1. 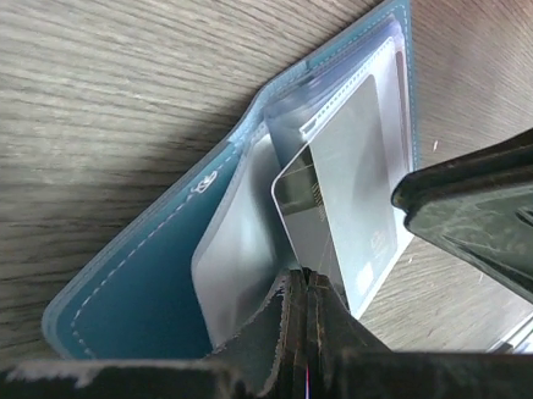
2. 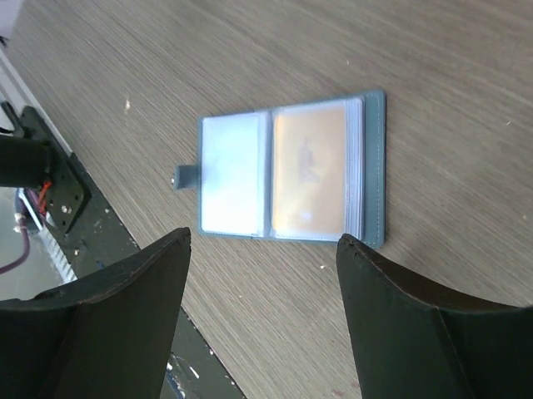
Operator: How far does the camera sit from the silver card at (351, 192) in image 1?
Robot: around 15.9 cm
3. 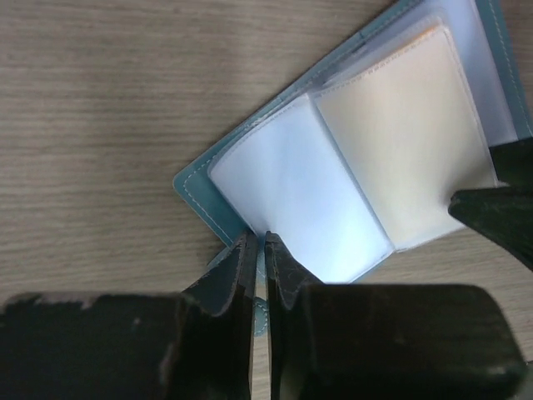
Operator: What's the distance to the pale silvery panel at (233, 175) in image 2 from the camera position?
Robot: around 25.8 cm
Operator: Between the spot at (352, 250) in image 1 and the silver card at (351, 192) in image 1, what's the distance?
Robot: around 2.3 cm
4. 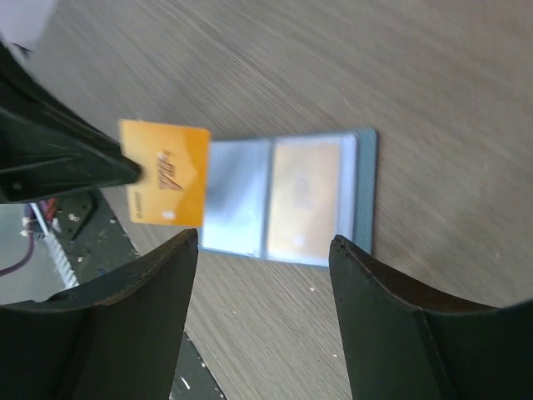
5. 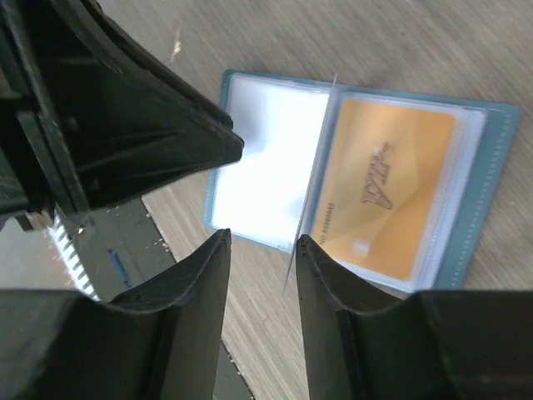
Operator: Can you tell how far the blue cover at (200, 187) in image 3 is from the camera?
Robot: around 14.2 cm
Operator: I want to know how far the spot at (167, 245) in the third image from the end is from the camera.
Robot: around 14.7 cm
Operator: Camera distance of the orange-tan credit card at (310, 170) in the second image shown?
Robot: around 22.9 cm
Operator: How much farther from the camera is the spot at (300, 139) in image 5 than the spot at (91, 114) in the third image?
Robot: 6.0 cm
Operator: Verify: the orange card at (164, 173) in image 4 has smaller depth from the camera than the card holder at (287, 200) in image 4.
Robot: yes
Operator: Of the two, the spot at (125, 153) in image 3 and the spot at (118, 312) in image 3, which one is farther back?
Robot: the spot at (125, 153) in image 3
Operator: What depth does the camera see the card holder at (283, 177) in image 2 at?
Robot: around 24.0 cm
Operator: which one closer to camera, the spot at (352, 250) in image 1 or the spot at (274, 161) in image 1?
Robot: the spot at (274, 161) in image 1
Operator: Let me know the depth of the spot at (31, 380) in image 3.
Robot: around 2.9 cm
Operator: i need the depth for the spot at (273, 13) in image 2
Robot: around 25.9 cm
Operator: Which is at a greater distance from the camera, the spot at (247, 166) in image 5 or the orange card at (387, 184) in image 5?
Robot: the spot at (247, 166) in image 5
